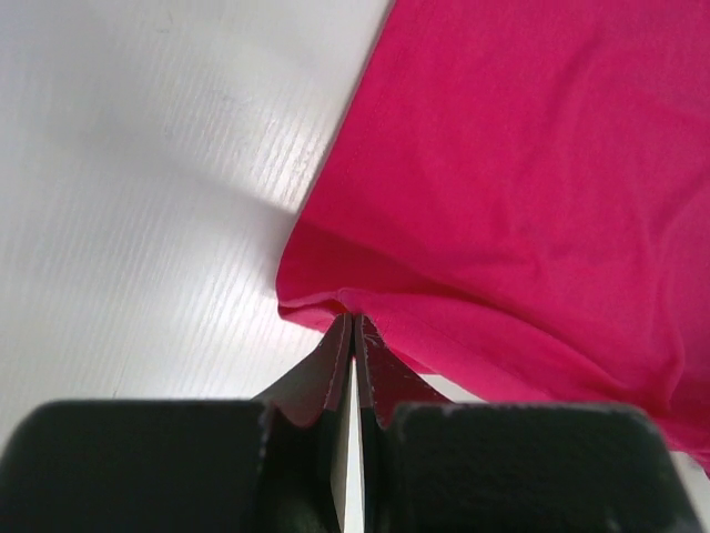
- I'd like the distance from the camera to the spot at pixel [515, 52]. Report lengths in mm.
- It's about 226 millimetres away.
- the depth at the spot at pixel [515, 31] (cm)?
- I'd say 22.2 centimetres.
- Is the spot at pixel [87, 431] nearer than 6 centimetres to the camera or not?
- Yep.
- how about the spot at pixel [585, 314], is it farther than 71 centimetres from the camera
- Nope.
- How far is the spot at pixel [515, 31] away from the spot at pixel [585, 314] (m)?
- I'd say 0.199 metres.
